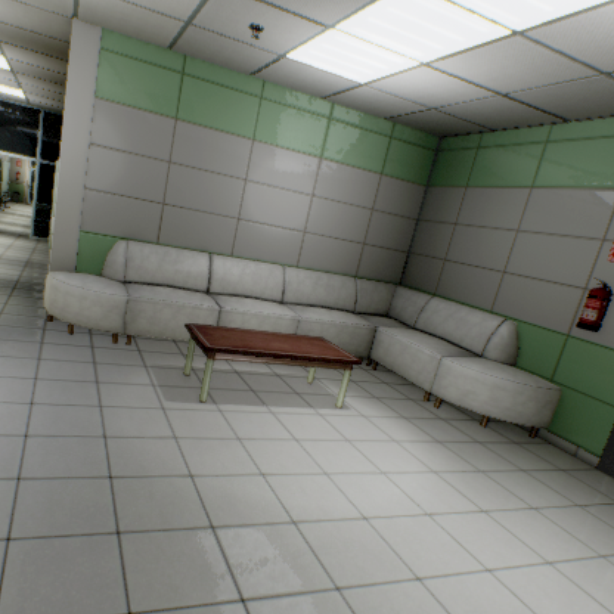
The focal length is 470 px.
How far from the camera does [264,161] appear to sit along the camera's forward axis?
20.4ft

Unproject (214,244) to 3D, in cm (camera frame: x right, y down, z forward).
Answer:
(-124, -82, 617)

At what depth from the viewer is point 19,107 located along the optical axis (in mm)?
11196

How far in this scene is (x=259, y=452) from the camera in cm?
343

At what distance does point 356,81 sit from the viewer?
550cm

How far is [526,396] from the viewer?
16.8 ft

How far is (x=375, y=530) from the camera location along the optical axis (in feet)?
9.32

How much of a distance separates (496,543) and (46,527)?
265cm

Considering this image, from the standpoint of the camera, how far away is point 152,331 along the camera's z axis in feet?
16.9

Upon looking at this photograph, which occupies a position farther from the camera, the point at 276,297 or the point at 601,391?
the point at 276,297

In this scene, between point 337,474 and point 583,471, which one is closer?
point 337,474

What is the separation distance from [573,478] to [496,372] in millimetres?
1187

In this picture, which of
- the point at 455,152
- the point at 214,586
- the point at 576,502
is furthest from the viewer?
the point at 455,152

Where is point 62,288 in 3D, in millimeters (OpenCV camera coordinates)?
(-2705, -203, 4913)

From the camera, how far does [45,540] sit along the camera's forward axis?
6.62ft

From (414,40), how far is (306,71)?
154 cm

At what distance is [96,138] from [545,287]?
17.4 ft

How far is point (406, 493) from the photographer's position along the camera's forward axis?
3391mm

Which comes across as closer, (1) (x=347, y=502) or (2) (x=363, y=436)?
(1) (x=347, y=502)

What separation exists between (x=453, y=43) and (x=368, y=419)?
3.29m

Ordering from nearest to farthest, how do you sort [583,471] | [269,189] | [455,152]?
[583,471], [269,189], [455,152]

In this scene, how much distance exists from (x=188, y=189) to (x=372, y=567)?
15.7 feet

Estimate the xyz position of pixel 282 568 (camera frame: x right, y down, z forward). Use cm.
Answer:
(-13, 131, 229)
